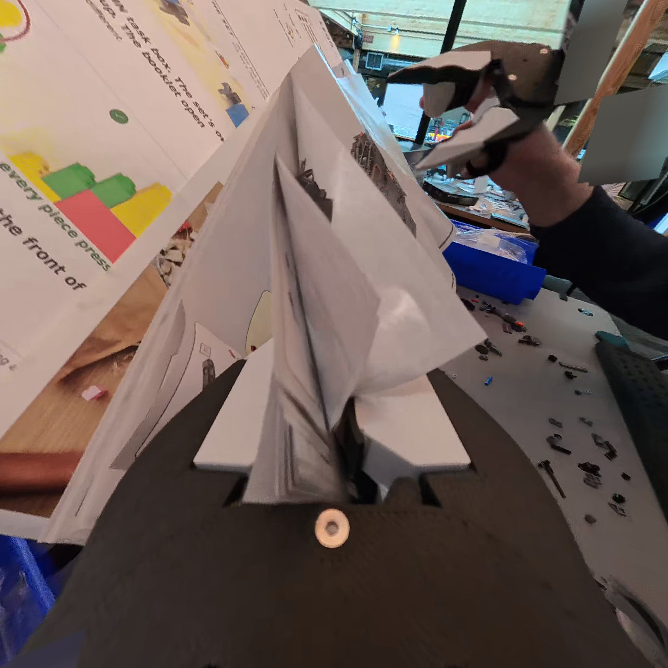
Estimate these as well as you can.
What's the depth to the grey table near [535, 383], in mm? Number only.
473
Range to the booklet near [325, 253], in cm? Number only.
7.1
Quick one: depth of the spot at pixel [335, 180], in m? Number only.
0.072
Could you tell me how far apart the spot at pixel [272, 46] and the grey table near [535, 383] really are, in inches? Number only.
22.1
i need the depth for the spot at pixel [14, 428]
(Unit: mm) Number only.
89
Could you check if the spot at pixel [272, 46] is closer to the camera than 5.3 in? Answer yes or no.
No
